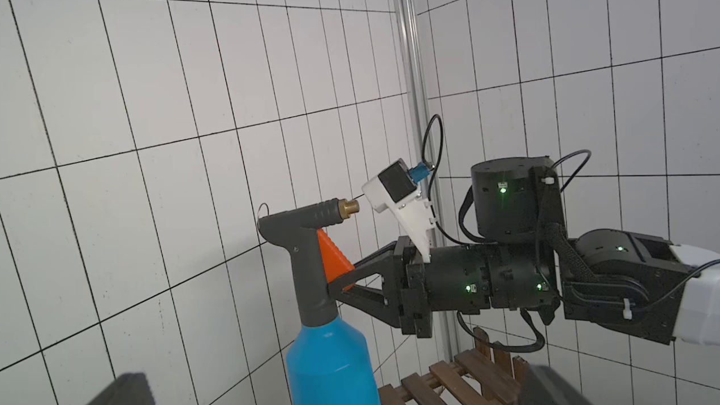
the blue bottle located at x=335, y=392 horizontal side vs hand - right
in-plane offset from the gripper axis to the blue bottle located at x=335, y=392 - right: 1.9 cm / down: 25.7 cm
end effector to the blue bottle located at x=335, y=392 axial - 17.3 cm
